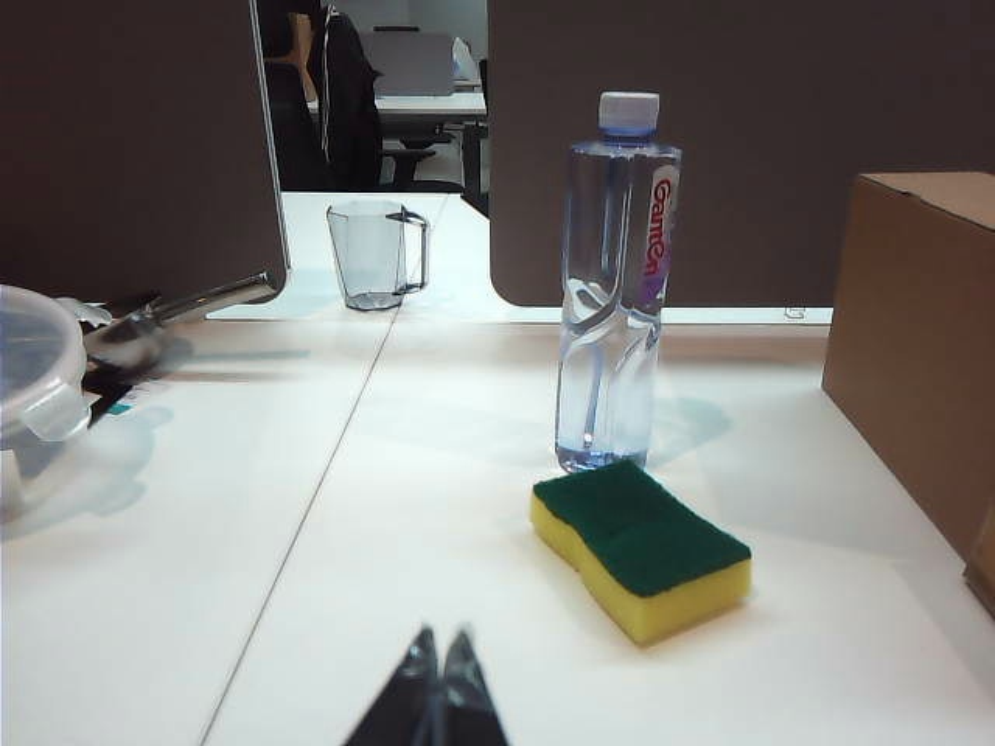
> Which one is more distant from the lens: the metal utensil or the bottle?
metal utensil
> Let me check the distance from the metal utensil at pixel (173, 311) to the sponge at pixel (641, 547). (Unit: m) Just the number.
0.448
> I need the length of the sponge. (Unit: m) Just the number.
0.104
